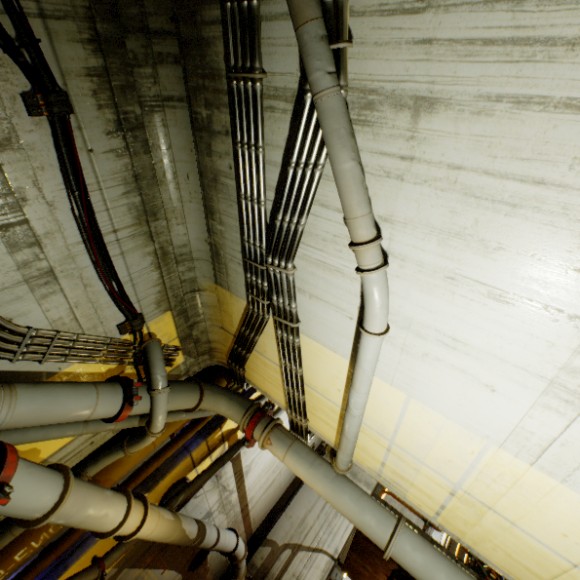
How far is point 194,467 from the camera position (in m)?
8.14

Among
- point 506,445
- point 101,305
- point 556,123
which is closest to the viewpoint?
point 556,123

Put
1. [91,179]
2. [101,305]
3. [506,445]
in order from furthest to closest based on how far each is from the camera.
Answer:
[101,305] → [91,179] → [506,445]

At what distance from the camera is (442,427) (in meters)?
3.62

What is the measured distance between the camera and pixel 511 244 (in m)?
2.31

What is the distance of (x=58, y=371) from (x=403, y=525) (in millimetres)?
5415

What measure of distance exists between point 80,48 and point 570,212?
4612 millimetres

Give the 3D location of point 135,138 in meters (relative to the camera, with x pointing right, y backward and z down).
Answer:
(-1.96, -3.92, -1.91)

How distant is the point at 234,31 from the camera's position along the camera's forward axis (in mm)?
2831

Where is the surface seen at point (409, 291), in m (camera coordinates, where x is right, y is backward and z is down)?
(1.18, -3.06, 0.02)

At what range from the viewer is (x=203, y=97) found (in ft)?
11.9

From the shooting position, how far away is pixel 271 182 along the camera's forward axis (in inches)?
140

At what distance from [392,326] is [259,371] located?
128 inches

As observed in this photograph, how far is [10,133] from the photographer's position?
3.04 m

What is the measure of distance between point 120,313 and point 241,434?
6.27 meters

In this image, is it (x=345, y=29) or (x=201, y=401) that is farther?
(x=201, y=401)

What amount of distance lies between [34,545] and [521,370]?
7.04m

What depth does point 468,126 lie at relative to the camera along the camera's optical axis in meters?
2.14

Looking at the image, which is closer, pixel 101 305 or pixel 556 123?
pixel 556 123

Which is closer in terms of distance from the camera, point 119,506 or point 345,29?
point 345,29

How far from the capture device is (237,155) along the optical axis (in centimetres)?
354

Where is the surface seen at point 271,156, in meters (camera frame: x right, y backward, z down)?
(-0.20, -3.38, -1.47)

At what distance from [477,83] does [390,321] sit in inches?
86.4
